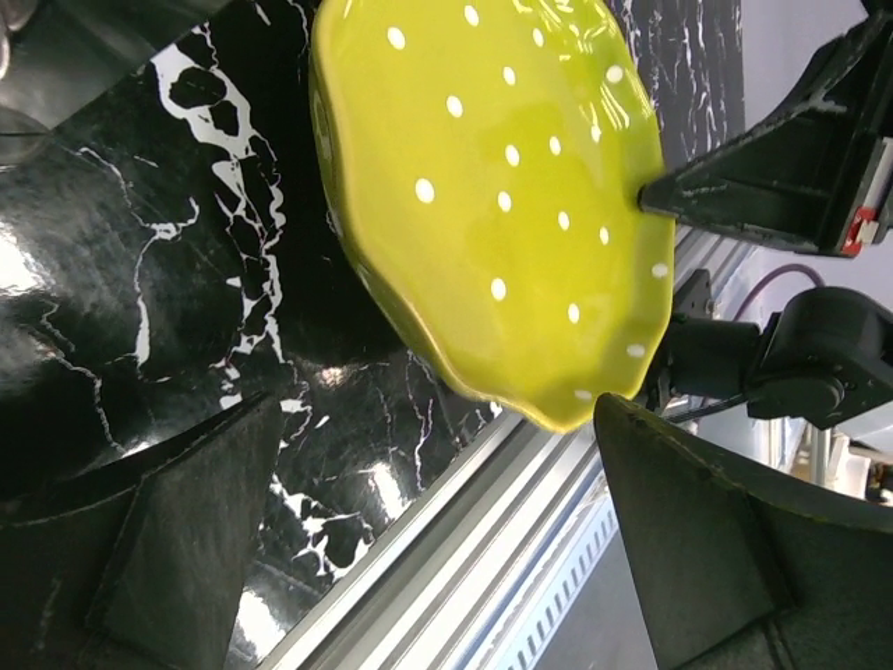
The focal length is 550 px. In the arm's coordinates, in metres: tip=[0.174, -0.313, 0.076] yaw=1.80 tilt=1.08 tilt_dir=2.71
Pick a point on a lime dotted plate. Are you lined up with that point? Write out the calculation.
Lime dotted plate: pixel (489, 143)
Going straight down, the gripper lands at: (295, 379)
Gap right in the image ≈ 0.054 m
Gap up in the image ≈ 0.087 m
Image right, in the arm's axes = (cos(yaw), sin(yaw)) = (cos(1.80), sin(1.80)) = (-0.227, 0.974)
Image up, in the arm's axes = (-sin(yaw), cos(yaw)) = (-0.974, -0.227)
Move = gap right * image right + gap up * image up = 0.054 * (-0.227, 0.974) + 0.087 * (-0.974, -0.227) = (-0.097, 0.033) m
Goal = tip + move = (0.174, -0.313) + (-0.097, 0.033) = (0.077, -0.280) m
Distance to move = sqrt((-0.097)^2 + 0.033^2) = 0.102 m
Lined up (within 0.02 m)? 0.102 >= 0.02, so no
